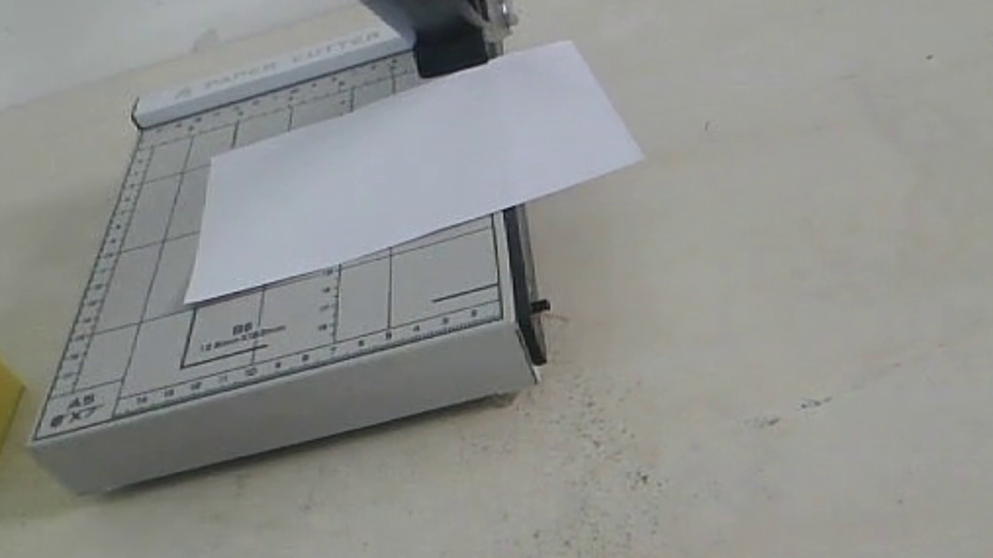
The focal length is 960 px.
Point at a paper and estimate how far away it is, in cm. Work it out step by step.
Pixel: (482, 139)
Edge pixels: (200, 238), (605, 97)
Size in the image = √((605 - 200)² + (238 - 97)²) = 429 px
Physical size ≈ 17.9 cm
Distance = focal length × physical size / size in the image = 960 × 17.9 / 429 = 40.1 cm
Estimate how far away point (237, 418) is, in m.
0.337
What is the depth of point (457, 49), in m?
0.428
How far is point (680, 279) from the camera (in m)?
0.362
